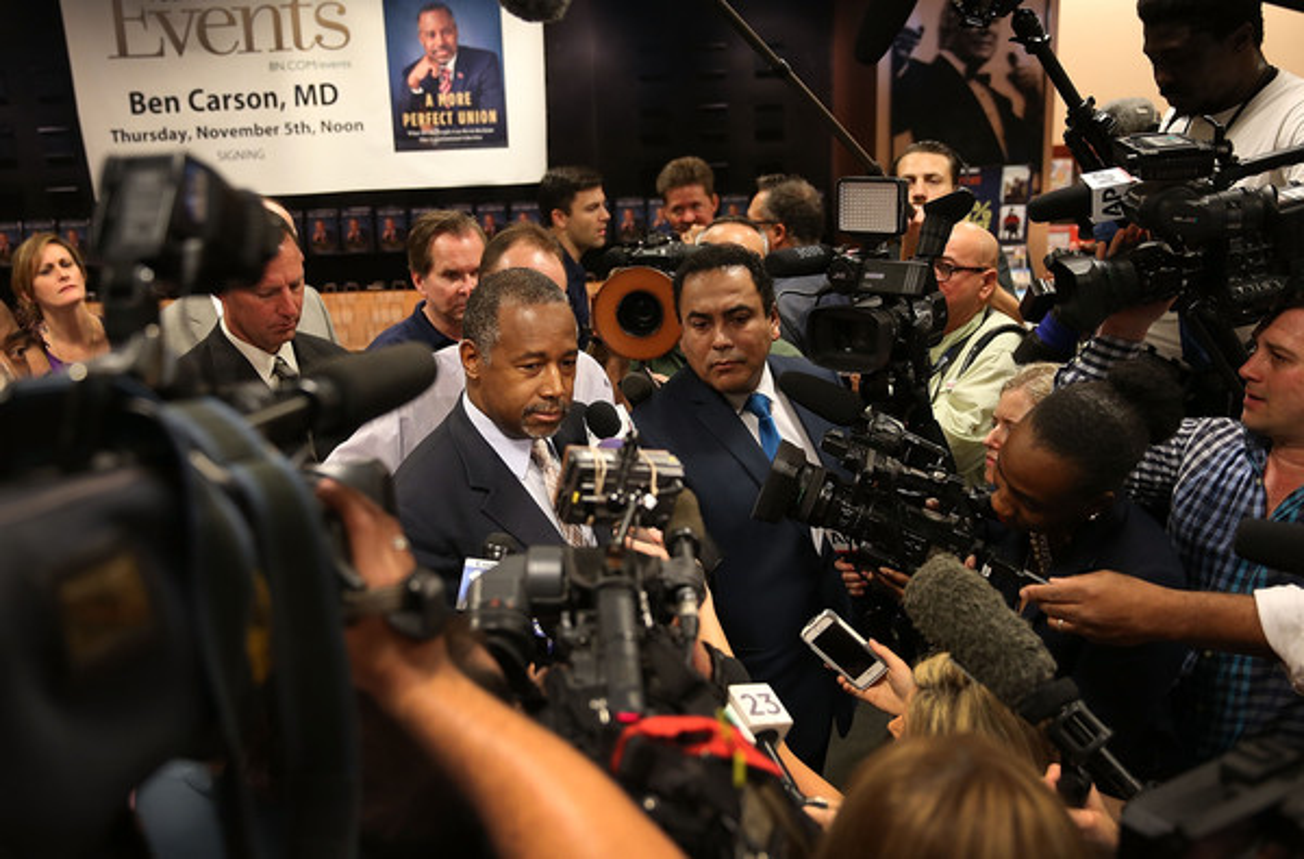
estimated width of the recording device near (881,490): 19 centimeters
distance from camera to the video camera near (598,583): 137 centimeters
true width of the video camera near (598,583): 20 centimeters
the smartphone near (842,649) - width: 6 centimeters
shallower of the smartphone near (842,649) and the microphone near (1011,666): The microphone
